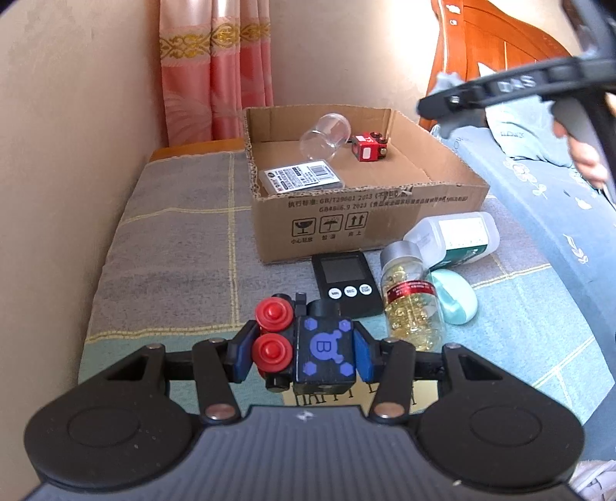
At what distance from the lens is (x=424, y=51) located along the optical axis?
0.905 m

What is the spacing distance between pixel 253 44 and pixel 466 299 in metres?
0.681

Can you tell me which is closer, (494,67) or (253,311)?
(253,311)

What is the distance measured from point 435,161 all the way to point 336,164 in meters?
0.137

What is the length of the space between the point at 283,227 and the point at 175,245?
0.119 m

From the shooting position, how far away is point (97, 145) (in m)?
0.250

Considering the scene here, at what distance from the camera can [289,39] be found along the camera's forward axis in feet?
2.711

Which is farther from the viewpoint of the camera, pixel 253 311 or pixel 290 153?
pixel 290 153

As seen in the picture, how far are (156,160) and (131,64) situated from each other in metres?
0.170

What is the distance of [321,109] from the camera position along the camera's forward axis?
0.398 m

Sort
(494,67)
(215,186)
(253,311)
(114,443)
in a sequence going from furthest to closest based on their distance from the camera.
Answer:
(494,67) → (215,186) → (253,311) → (114,443)

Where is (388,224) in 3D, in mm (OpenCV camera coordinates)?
(79, -32, 264)

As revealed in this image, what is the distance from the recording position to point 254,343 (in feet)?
0.429

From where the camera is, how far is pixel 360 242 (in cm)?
27.2

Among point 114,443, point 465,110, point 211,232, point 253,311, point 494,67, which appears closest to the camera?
point 114,443

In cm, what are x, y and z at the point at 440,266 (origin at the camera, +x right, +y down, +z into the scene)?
(12.7, 0.7, 25.0)

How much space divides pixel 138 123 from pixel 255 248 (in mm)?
314

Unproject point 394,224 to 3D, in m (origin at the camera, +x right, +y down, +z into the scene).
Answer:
(0.085, -0.033, 0.265)

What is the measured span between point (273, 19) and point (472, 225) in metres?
1.009

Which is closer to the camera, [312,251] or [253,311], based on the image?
[253,311]

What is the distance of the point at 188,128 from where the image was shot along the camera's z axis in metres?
0.493

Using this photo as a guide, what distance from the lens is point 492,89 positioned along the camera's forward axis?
11.2 centimetres

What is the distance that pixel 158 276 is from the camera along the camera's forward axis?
0.792ft
